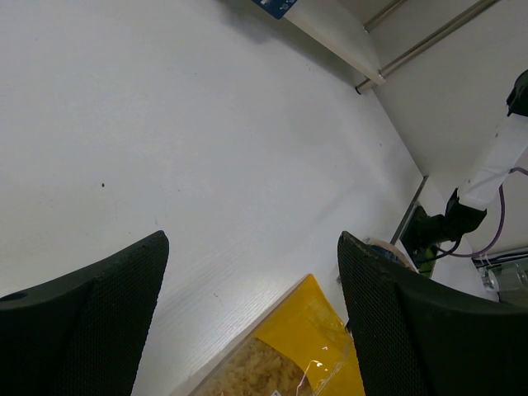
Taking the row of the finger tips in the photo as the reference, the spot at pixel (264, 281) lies below it.
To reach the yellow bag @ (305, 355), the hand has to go right.
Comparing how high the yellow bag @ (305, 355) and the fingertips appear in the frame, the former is lower.
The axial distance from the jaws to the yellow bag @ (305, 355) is 0.007 m.
